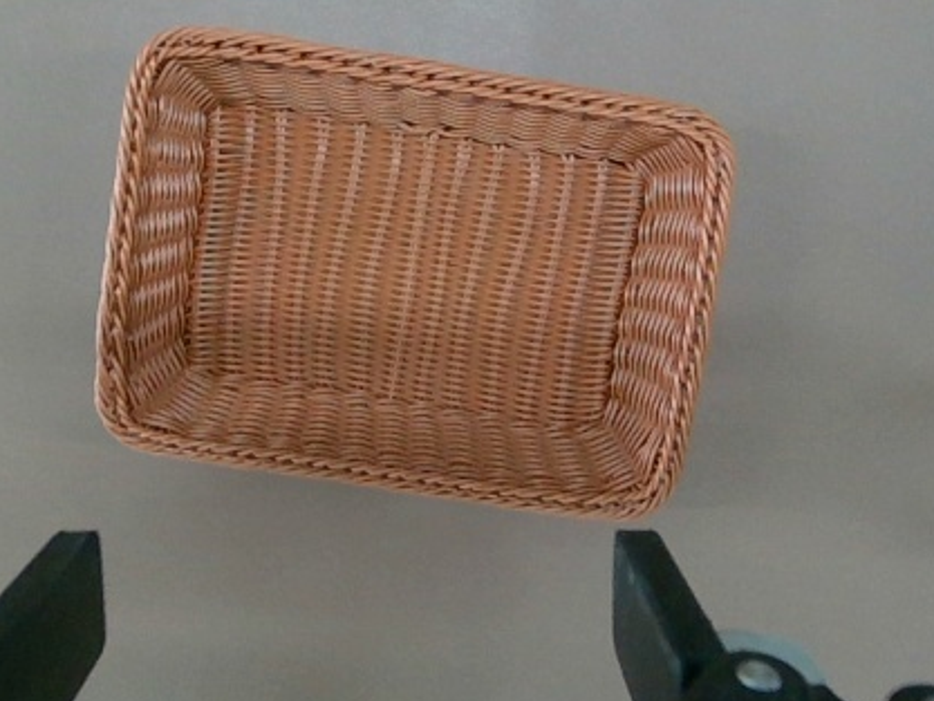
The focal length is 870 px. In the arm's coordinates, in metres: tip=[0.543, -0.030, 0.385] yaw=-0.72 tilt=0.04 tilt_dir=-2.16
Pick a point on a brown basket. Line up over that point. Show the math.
Brown basket: pixel (399, 274)
Spot straight below the gripper: (396, 240)
Offset right in the picture ≈ 0.002 m
Offset up in the picture ≈ -0.022 m
Picture right, in the arm's axes = (cos(yaw), sin(yaw)) = (cos(-0.72), sin(-0.72)) = (0.752, -0.659)
Picture up, in the arm's axes = (-sin(yaw), cos(yaw)) = (0.659, 0.752)
Move = offset right × picture right + offset up × picture up = 0.002 × (0.752, -0.659) + (-0.022) × (0.659, 0.752) = (-0.013, -0.018) m
Target = tip + move = (0.543, -0.030) + (-0.013, -0.018) = (0.530, -0.048) m
Distance to move = √((-0.013)² + (-0.018)²) = 0.022 m
Lined up already (within 0.02 m)? 0.022 ≥ 0.02, so no
